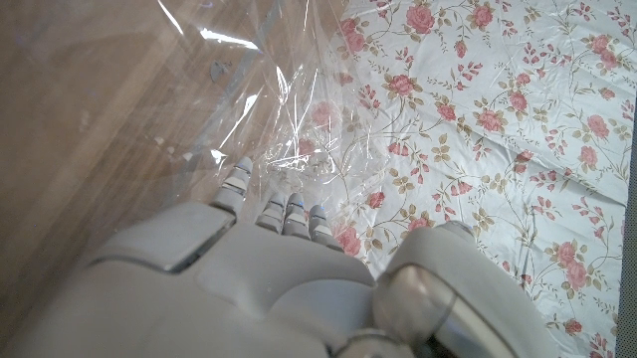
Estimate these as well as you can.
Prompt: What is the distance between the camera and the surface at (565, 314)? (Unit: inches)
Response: It's 19.4 in away.

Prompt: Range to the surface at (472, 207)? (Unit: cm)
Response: About 52.3 cm.

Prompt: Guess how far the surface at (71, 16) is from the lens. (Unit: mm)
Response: Estimated at 87 mm.

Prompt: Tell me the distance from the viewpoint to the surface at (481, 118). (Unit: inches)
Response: Looks like 22.0 in.

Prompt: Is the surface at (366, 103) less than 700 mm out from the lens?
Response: yep

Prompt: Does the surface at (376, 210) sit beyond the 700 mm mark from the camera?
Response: nope

